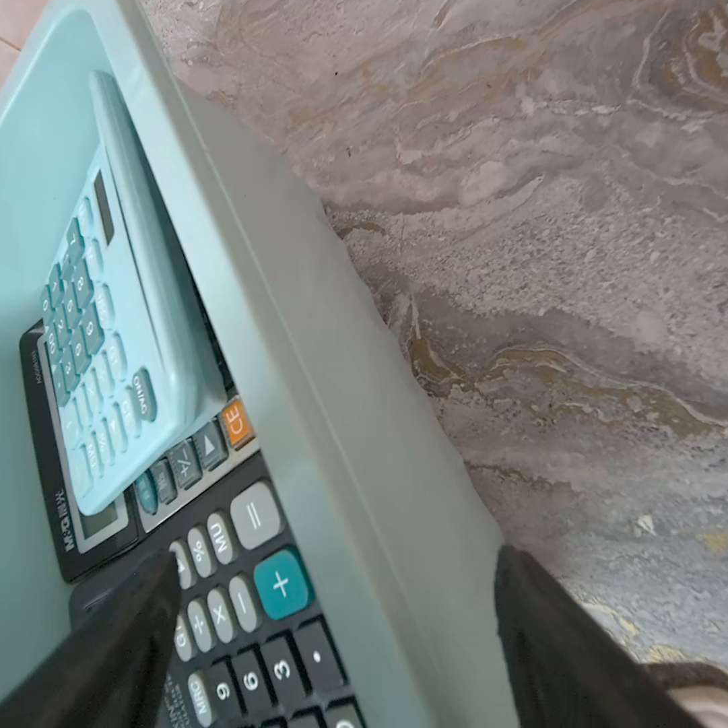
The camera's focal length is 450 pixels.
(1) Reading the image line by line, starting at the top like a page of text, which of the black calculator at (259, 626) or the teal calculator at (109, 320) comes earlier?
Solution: the teal calculator
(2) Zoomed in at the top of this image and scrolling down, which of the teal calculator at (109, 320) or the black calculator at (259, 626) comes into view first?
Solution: the teal calculator
